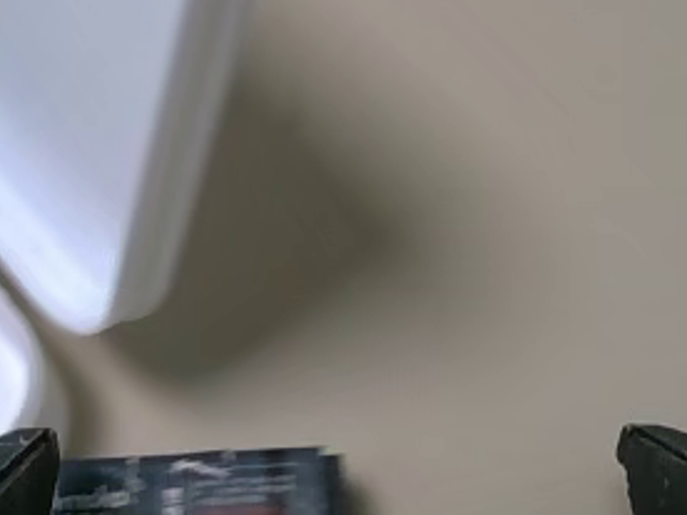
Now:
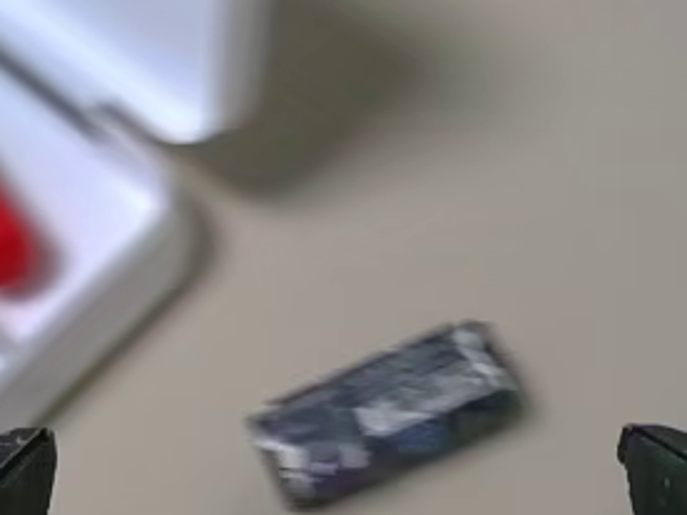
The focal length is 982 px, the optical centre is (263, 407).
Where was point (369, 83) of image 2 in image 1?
[325, 245]
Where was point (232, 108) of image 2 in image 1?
[134, 297]
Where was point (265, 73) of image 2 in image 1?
[194, 207]
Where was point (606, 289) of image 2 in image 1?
out of view
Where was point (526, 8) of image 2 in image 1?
[532, 179]
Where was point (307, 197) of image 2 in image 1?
[224, 392]
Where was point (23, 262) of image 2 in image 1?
out of view
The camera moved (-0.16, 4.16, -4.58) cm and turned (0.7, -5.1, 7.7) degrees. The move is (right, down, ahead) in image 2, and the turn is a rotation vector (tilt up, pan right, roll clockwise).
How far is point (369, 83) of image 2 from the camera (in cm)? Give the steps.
Same point in image 1: (325, 245)
Lens distortion: small
With the camera's turn undone = (325, 245) rotated by (-0.7, 5.1, -7.7) degrees = (391, 243)
Disparity in y = 243 - 83 = 160 px
Pixels from centre = 243 - 407 = -164 px
Depth = (focal length × move down - pixels from centre × move ahead) / disparity = (982 × 4.16 - (-164) × (-4.58)) / 160 = (4085.12 - 751.12) / 160 = 3334 / 160 = 20.8 cm
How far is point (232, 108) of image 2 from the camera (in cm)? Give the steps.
Same point in image 1: (134, 297)
Lens distortion: small
With the camera's turn undone = (134, 297) rotated by (-0.7, 5.1, -7.7) degrees = (209, 322)
Disparity in y = 322 - 108 = 214 px
Pixels from centre = 322 - 407 = -85 px
Depth = (focal length × move down - pixels from centre × move ahead) / disparity = (982 × 4.16 - (-85) × (-4.58)) / 214 = (4085.12 - 389.3) / 214 = 3695.82 / 214 = 17.3 cm
